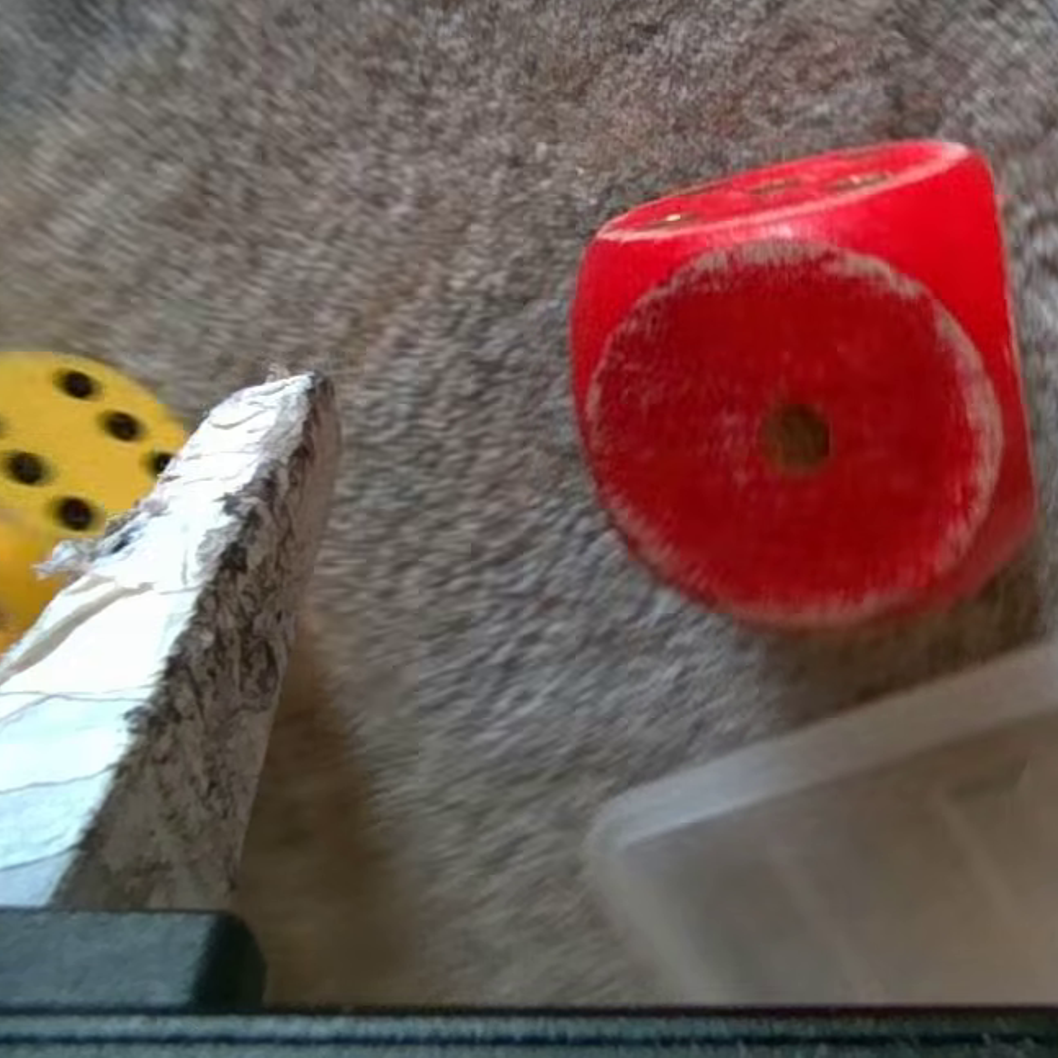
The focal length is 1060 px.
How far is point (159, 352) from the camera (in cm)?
20.2
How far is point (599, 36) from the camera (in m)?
0.156
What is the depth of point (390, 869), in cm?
23.2
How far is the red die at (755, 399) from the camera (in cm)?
11.5
